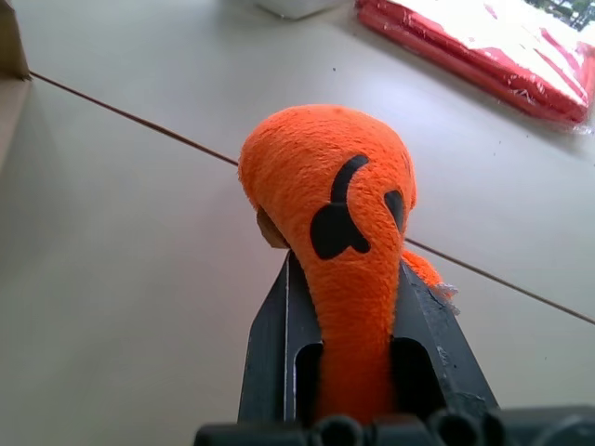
In this picture, how far from the camera is the orange toy at (338, 232)? Answer: 0.068 m.
Camera distance of the spot at (346, 190)? Answer: 0.071 m.
Which object, the spot at (25, 69) or the spot at (402, 169), has more distance to the camera? Answer: The spot at (25, 69).
How far does the camera sit from the spot at (455, 37)? Answer: 0.298 m.
Length of the straight line joining the orange toy at (338, 232) and the spot at (25, 69)? Answer: 0.189 m.
What's the distance from my viewpoint to the spot at (328, 182)? Answer: 0.072 m.
